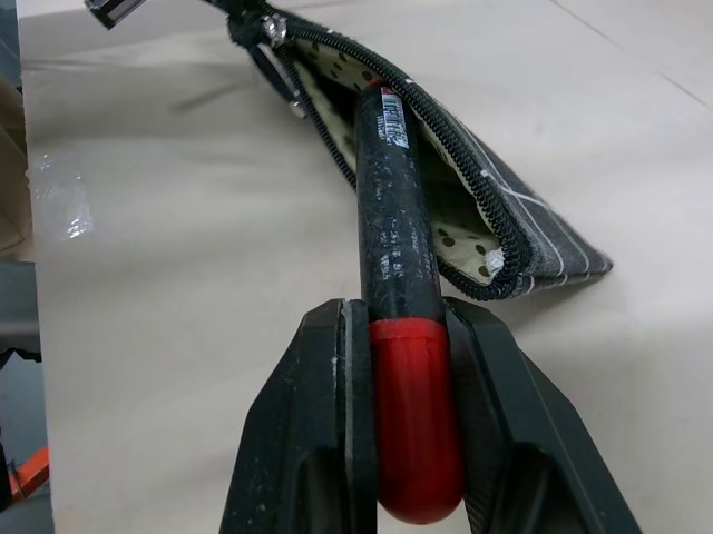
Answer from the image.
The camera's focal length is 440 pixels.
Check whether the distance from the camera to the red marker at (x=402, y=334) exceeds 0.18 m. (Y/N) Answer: N
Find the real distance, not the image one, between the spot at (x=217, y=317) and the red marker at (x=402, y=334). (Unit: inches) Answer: 5.6 in or so.
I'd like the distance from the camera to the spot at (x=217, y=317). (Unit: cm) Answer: I'd estimate 20.2 cm.
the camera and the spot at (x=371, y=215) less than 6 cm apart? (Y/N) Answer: N
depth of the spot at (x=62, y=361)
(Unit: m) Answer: Around 0.196 m.
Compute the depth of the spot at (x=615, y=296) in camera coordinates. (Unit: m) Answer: Roughly 0.200 m.
